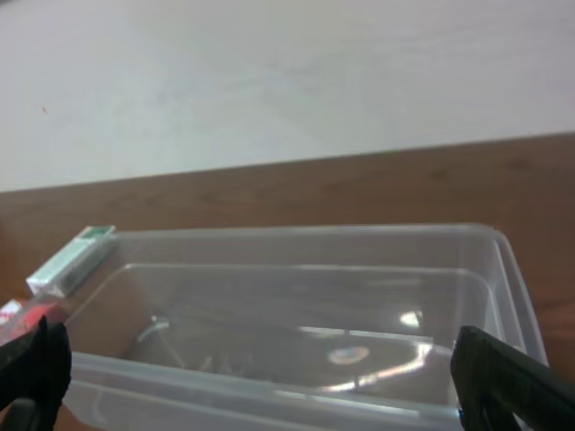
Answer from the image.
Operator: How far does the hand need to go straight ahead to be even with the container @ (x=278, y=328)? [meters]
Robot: Approx. 0.190m.
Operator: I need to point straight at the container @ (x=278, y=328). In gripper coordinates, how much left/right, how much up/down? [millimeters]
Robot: 15mm to the right; 156mm down.
